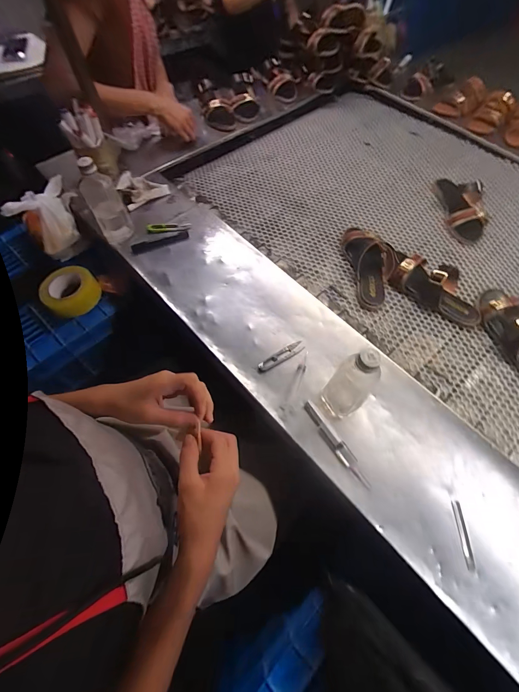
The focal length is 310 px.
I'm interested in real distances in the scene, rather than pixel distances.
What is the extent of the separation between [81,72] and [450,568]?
121.6 cm

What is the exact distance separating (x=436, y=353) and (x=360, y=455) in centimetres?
28.5

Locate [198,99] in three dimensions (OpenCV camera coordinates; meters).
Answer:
(-0.209, -0.839, 1.069)

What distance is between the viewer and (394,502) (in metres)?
0.487

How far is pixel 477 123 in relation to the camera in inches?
39.98

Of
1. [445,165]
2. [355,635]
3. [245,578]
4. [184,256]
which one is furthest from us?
[445,165]

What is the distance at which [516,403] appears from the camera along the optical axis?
0.599 metres

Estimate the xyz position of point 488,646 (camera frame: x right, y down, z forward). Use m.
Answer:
(0.296, 0.388, 0.407)

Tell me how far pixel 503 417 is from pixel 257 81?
1248mm

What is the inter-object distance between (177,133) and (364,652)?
1.202 meters

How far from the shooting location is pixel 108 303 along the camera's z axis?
792mm

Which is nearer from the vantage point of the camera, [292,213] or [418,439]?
[418,439]

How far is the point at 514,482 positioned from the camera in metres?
0.499

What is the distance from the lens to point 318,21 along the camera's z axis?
1003mm

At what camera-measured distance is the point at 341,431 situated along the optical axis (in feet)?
1.800

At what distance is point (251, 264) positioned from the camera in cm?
71.9

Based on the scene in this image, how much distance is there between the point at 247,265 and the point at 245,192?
0.318 m

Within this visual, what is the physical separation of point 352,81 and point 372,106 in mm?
113

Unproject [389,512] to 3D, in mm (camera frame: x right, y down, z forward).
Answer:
(199, 255, 480)

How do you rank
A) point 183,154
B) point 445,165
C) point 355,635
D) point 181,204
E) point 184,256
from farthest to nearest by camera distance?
point 445,165
point 183,154
point 181,204
point 184,256
point 355,635

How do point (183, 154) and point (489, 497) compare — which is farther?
point (183, 154)

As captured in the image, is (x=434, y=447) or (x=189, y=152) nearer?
(x=434, y=447)

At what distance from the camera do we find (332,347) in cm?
61.5
